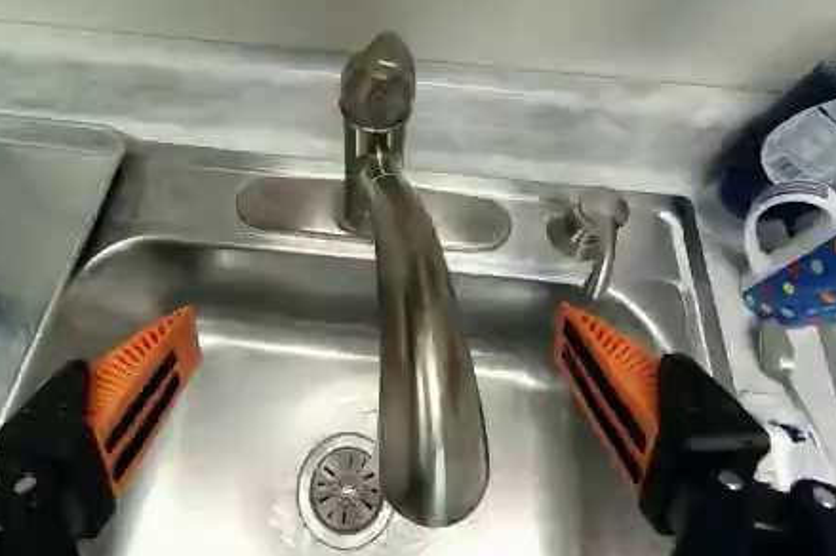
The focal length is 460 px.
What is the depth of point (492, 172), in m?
0.468
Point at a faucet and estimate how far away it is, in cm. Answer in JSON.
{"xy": [429, 412], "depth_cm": 18.5}
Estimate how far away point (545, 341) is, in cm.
50.2
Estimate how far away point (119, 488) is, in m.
0.130
